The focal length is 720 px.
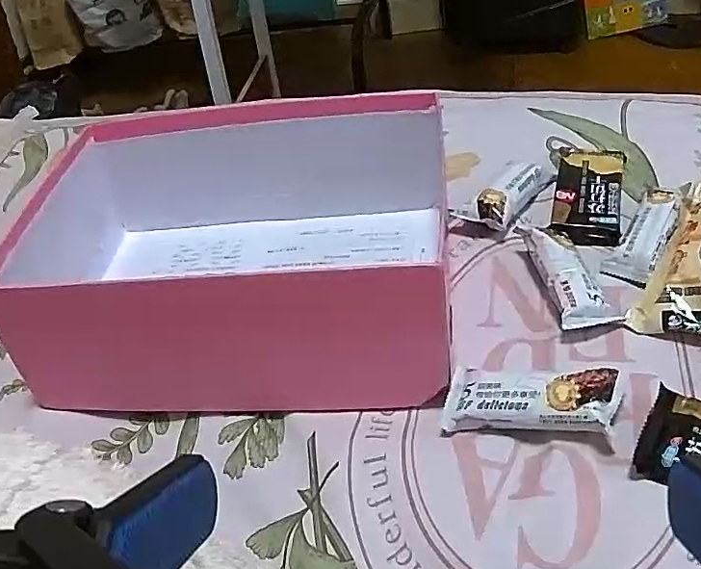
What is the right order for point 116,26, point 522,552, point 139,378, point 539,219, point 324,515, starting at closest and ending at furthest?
point 522,552 → point 324,515 → point 139,378 → point 539,219 → point 116,26

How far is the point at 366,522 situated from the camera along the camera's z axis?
37.7 centimetres

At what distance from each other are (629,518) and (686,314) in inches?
5.78

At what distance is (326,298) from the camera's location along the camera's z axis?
1.233 ft

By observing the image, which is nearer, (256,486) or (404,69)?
(256,486)

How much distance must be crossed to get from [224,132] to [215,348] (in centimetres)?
20.6

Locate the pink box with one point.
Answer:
[234,269]

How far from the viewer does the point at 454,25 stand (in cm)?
173.9

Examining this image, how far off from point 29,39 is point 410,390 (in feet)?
5.962

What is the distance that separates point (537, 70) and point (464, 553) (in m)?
1.545

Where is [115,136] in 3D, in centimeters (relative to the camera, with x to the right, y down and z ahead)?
(-19.2, -11.9, 55.3)

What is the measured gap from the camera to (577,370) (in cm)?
43.1

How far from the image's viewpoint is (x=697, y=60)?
1651mm

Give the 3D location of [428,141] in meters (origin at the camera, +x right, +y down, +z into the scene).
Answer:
(0.057, -0.108, 0.531)

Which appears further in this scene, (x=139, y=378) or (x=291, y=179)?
(x=291, y=179)

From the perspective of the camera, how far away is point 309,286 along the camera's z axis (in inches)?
14.61

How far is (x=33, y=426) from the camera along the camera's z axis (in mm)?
463

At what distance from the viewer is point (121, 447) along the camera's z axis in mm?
443
